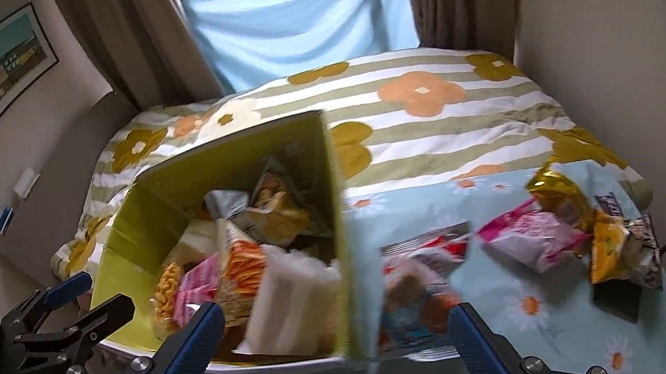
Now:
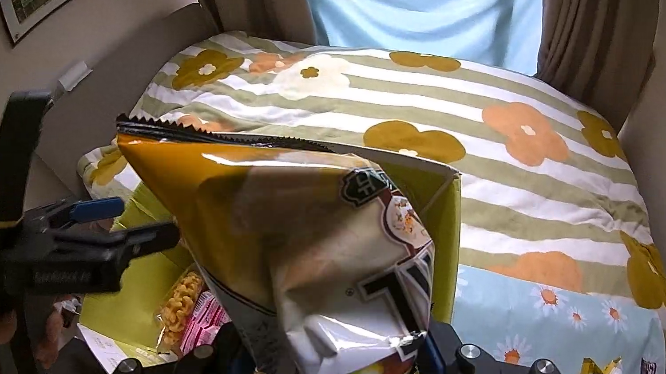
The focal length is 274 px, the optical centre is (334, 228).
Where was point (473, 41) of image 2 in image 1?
[357, 41]
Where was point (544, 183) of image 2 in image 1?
[450, 124]
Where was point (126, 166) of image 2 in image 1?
[95, 247]
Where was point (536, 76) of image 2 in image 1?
[420, 45]
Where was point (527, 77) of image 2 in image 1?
[410, 49]
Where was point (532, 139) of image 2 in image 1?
[428, 96]
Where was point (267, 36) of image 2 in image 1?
[181, 103]
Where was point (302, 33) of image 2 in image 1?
[209, 90]
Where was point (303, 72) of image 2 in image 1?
[220, 121]
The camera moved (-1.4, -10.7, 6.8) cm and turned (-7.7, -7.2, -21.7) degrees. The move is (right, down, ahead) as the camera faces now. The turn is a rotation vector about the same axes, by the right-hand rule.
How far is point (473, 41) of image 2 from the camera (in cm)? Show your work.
Match in image 1: (357, 41)
Lens distortion: too large to triangulate
Estimated depth: about 89.8 cm
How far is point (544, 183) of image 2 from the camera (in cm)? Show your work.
Match in image 1: (450, 124)
Lens distortion: too large to triangulate
Estimated depth: about 50.8 cm
